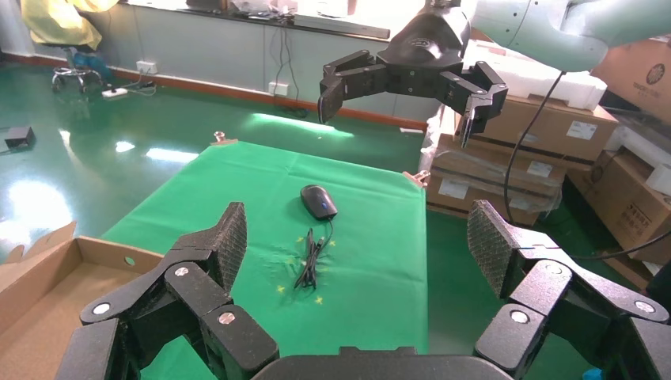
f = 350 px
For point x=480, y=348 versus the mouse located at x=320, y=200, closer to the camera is point x=480, y=348.
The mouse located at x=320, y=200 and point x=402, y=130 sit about 2.38 m from each other.
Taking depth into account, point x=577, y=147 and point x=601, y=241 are 0.66 m apart.
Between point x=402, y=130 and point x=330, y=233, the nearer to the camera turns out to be point x=330, y=233.
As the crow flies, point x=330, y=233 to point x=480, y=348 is 0.61 m.
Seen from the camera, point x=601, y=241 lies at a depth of 1.93 m.
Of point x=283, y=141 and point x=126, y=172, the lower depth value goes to point x=126, y=172.
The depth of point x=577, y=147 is 1.66 m.
